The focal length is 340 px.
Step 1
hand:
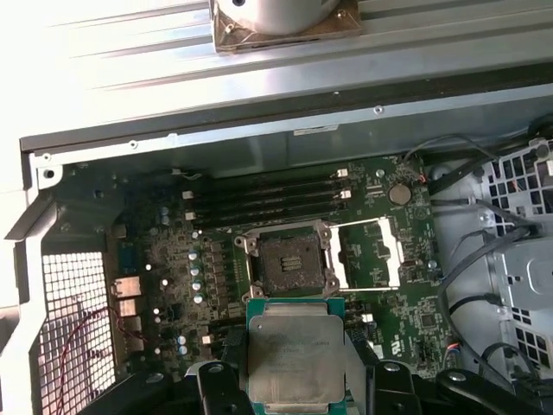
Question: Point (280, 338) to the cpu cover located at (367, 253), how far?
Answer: It comes to 7.7 in.

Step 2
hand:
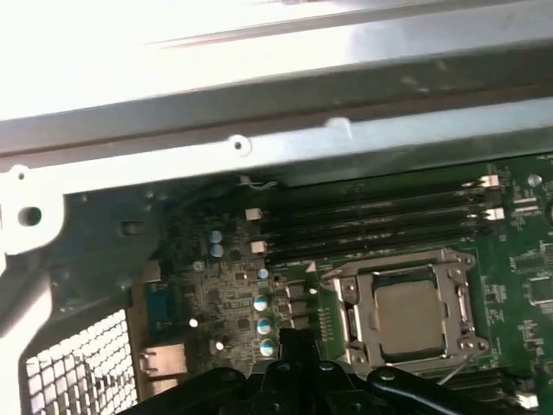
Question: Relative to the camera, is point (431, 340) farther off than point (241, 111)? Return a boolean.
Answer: true

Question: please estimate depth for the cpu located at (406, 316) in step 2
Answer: The camera is 8.5 in from the cpu located at (406, 316) in step 2.

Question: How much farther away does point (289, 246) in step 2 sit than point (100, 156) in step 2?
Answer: About 5.8 in.

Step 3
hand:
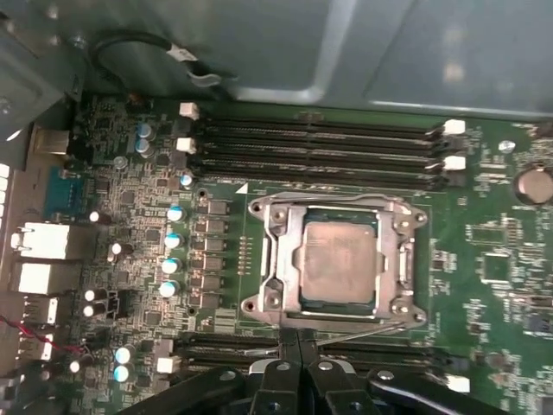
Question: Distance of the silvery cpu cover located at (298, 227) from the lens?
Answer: About 7.5 in from the camera.

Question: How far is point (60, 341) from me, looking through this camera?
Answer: I'd estimate 7.0 in.

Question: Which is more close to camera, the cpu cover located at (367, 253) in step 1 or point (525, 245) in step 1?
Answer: That's point (525, 245) in step 1.

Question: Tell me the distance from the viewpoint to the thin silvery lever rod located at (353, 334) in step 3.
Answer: Estimated at 7.4 in.

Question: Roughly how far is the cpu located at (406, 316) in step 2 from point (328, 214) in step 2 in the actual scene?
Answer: Somewhere around 3.2 in.

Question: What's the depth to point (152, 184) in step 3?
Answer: I'd estimate 7.8 in.

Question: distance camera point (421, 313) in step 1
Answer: It's 12.8 in away.

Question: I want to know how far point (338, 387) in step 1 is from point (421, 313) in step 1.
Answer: Estimated: 8.1 in.

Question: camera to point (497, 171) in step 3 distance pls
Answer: 7.9 in, roughly.

